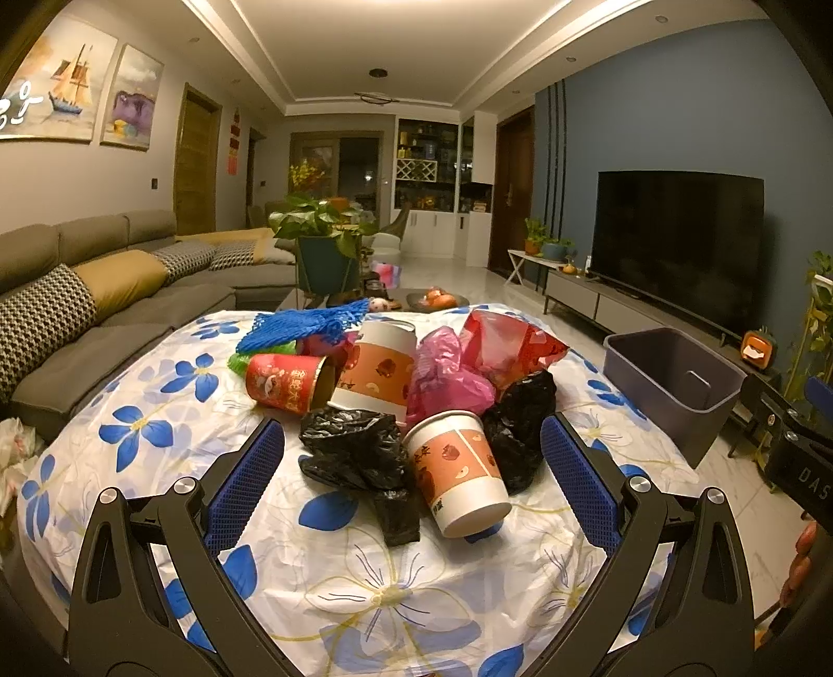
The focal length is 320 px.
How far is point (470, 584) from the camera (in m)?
0.165
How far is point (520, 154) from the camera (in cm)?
353.4
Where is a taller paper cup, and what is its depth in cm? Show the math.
Position in the image: (378, 370)
Edges: (349, 357), (411, 375)
Size in pixels = √((411 − 349)² + (375 − 357)²) = 65 px
Actual size ≈ 5.5 cm
Depth = focal length × actual size ÷ size in pixels = 320 × 5.5 ÷ 65 = 27.1 cm
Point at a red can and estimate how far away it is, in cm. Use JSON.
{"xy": [287, 383], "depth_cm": 29.1}
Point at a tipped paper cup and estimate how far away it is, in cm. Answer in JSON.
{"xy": [458, 474], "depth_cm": 20.0}
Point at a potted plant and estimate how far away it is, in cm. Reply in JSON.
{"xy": [326, 245], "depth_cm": 74.7}
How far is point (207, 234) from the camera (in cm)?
216.3
